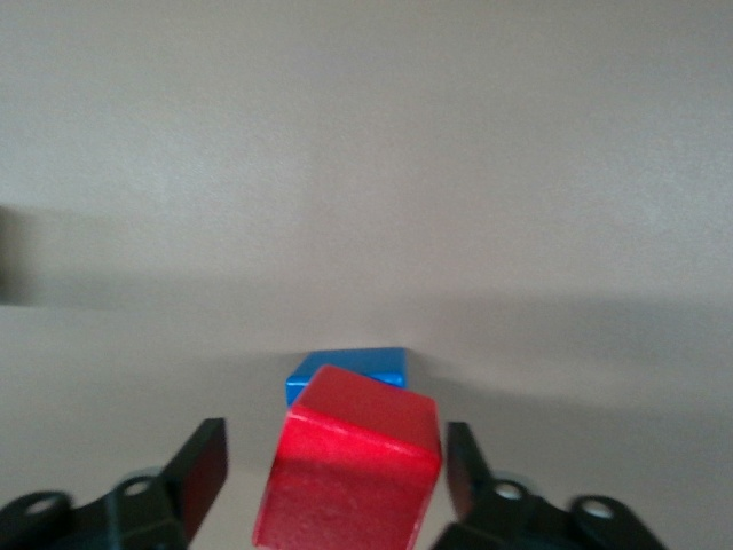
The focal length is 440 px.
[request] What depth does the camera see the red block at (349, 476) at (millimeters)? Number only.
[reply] 136
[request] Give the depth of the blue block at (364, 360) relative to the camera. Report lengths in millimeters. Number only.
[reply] 212
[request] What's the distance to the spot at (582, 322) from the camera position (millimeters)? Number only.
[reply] 220
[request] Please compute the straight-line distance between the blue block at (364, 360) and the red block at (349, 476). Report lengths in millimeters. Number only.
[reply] 79
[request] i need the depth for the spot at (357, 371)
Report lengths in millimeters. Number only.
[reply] 195
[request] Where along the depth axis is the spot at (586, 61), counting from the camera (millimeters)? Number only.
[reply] 211
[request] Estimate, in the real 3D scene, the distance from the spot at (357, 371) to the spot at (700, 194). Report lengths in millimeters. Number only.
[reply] 183
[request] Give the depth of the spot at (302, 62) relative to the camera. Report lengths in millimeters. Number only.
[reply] 223
